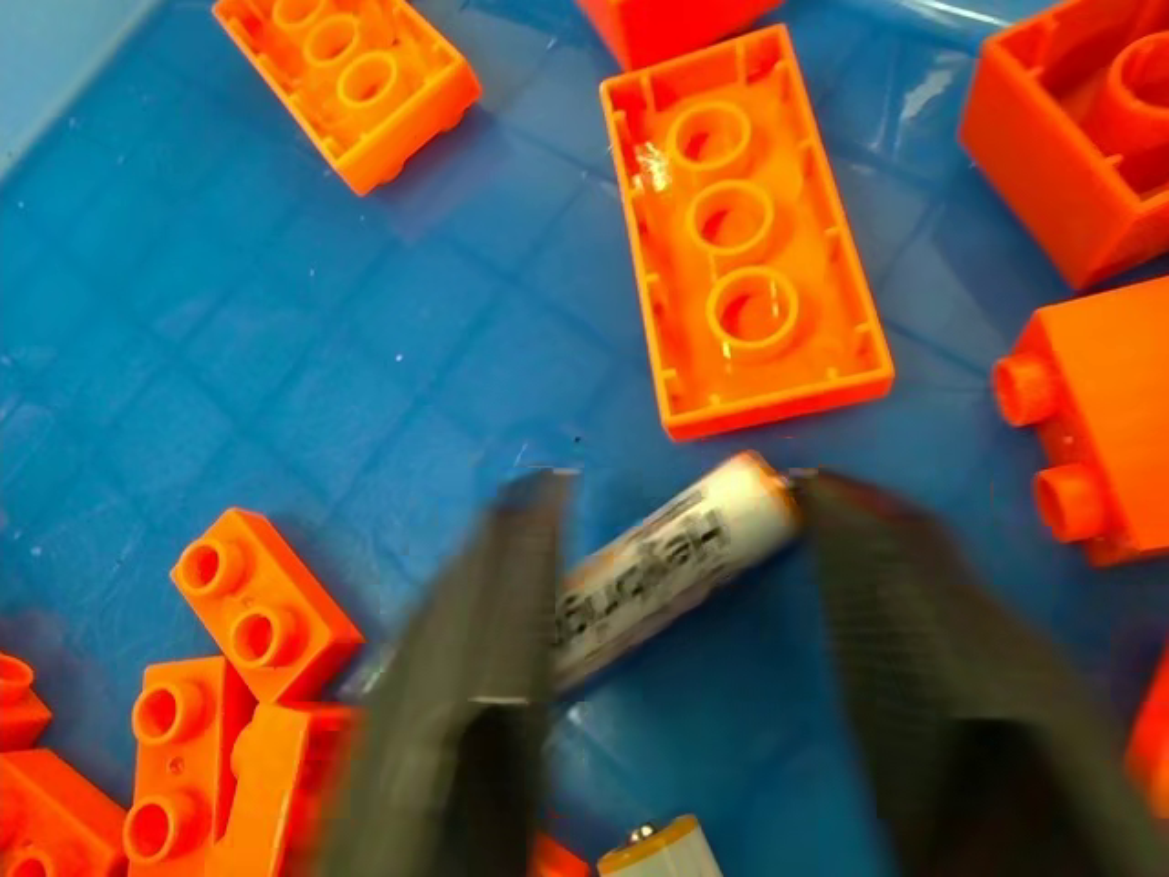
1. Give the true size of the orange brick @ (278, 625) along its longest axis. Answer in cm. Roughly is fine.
around 3 centimeters
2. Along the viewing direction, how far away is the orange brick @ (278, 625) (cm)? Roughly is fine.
around 12 centimeters
